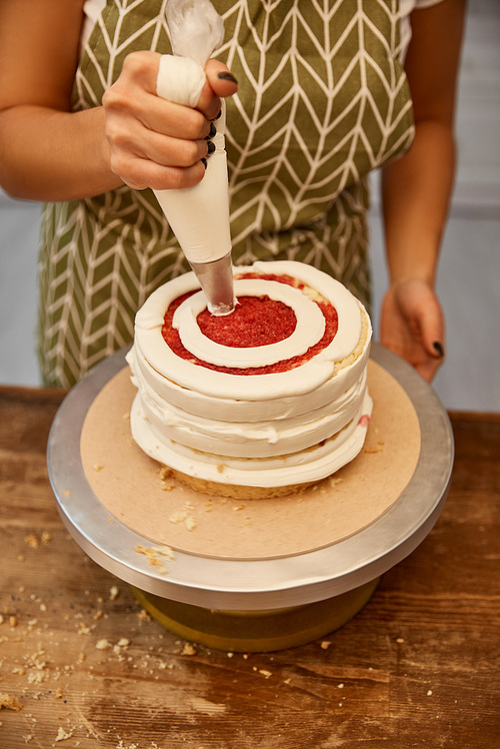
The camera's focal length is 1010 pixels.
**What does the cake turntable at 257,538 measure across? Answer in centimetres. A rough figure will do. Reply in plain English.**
The cake turntable at 257,538 is roughly 28 cm across.

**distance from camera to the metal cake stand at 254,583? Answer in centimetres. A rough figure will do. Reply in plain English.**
From the viewpoint of this photo, the metal cake stand at 254,583 is 67 cm away.

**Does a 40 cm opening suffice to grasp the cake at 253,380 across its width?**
Yep.

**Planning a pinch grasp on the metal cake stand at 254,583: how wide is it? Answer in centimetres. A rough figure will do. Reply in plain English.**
To fit around the metal cake stand at 254,583, the fingers should spread 25 cm.

